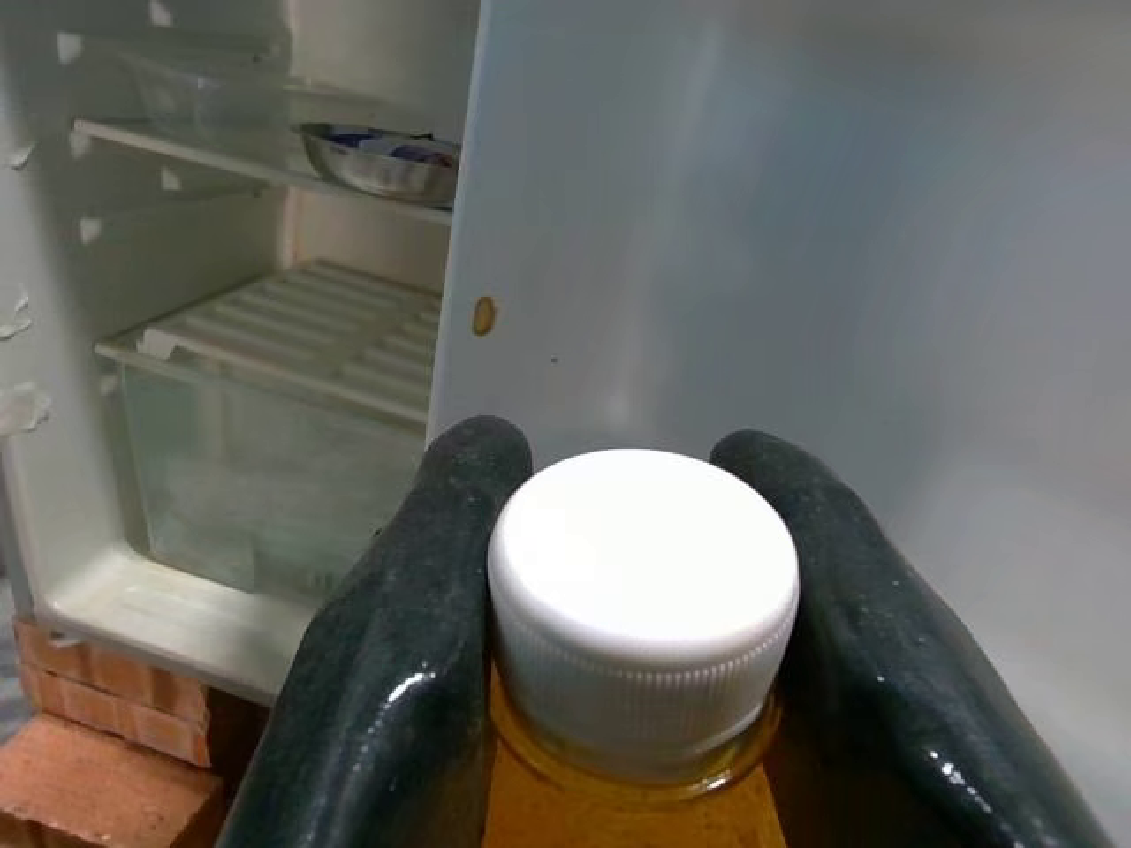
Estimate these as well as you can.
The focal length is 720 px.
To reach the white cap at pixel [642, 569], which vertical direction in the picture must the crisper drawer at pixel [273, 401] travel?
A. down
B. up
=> A
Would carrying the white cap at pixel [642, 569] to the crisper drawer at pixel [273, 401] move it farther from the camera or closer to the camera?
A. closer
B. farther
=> B
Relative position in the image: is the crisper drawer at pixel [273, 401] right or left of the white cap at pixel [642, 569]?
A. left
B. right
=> A
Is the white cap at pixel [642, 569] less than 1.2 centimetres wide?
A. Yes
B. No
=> B
